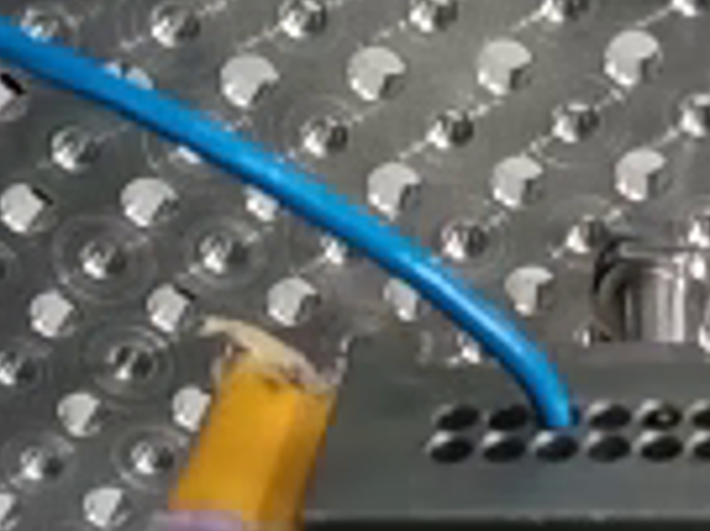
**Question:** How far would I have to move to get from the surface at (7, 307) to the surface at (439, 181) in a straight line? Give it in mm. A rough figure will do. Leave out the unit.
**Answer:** 77

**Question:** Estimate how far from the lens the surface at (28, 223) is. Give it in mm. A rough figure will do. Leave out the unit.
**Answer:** 273

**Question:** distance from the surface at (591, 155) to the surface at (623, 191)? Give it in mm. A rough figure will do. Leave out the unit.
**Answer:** 8

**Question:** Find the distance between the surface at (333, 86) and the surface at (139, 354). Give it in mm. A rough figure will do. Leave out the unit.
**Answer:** 62

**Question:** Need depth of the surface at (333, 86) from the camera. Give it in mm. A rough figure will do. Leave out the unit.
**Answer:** 248

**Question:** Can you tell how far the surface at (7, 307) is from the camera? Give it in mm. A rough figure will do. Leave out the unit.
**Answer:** 279

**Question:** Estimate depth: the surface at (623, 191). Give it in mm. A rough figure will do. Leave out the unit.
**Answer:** 249

